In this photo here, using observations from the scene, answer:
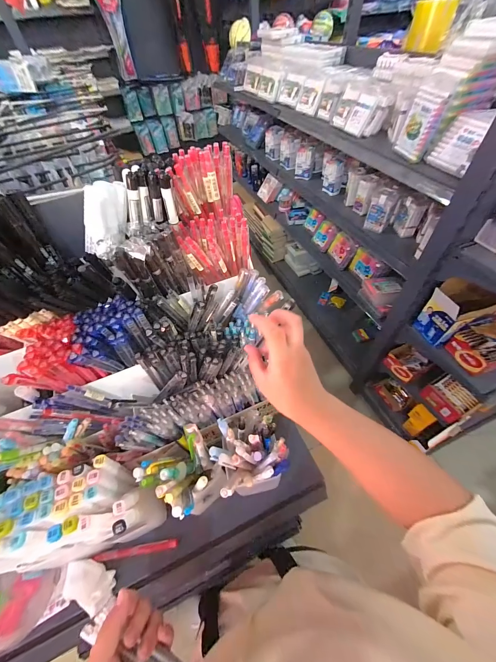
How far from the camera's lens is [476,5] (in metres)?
1.014

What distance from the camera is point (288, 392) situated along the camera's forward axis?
0.950 feet

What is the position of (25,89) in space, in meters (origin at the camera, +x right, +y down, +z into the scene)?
(-0.731, -0.792, 0.840)

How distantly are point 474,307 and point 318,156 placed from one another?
1158mm

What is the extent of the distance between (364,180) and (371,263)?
38.3cm

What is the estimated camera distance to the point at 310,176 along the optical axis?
1.539m

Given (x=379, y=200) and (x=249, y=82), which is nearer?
(x=379, y=200)

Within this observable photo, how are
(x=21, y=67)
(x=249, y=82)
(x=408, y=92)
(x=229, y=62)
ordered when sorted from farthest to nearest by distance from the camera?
(x=229, y=62)
(x=249, y=82)
(x=408, y=92)
(x=21, y=67)

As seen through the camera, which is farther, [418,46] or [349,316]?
[349,316]

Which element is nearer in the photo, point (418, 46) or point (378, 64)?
point (378, 64)

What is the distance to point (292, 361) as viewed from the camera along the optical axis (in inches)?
11.02

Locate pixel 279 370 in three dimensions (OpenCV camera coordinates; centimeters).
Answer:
(3.5, 4.3, 28.2)

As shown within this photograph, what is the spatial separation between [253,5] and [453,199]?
232.7 cm

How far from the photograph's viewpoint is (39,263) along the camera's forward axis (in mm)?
306

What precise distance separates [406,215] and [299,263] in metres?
0.949

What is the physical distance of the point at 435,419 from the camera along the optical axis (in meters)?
1.105

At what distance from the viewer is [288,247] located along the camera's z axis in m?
1.955

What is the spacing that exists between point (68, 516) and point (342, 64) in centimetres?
200.8

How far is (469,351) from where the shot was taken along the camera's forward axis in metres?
0.875

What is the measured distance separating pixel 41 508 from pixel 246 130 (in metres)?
2.444

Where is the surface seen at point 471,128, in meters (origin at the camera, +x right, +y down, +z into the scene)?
(0.690, -0.626, 0.791)

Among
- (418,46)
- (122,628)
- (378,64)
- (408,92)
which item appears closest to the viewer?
(122,628)

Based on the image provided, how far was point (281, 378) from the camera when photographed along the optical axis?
0.284m
